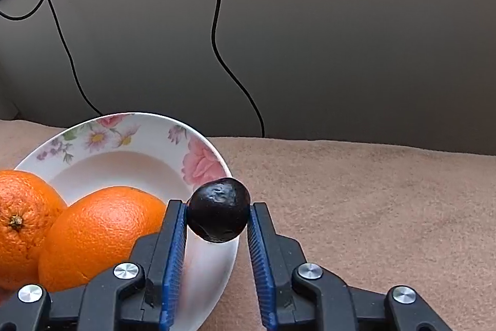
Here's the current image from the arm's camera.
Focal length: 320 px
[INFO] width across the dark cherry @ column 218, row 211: 2.3 centimetres
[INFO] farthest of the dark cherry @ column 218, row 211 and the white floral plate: The white floral plate
